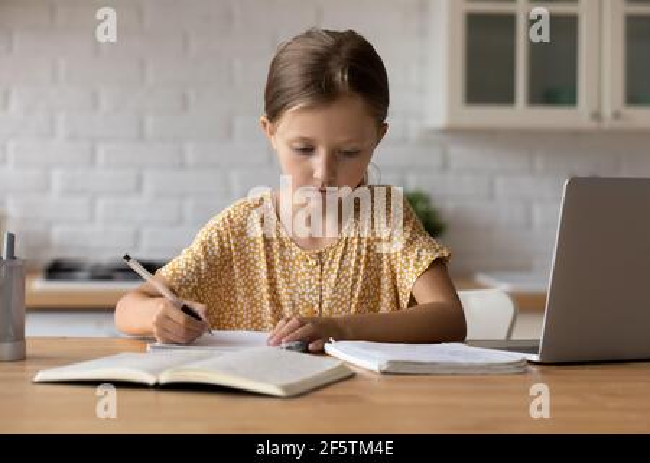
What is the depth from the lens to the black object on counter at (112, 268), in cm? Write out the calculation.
Edge pixels: (43, 268), (159, 268)
Actual size parallel to the image plane ≈ 34.0 cm
Size in the image = 159 − 43 = 116 px
Focal length ≈ 1020 px
Distance from the camera = focal length × actual size ÷ size in the image = 1020 × 34.0 ÷ 116 = 299.0 cm
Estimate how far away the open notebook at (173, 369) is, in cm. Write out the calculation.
Edge pixels: (38, 371), (354, 371)
Actual size parallel to the image plane ≈ 36.7 cm
Size in the image = 354 − 38 = 316 px
Distance from the camera = focal length × actual size ÷ size in the image = 1020 × 36.7 ÷ 316 = 118.5 cm
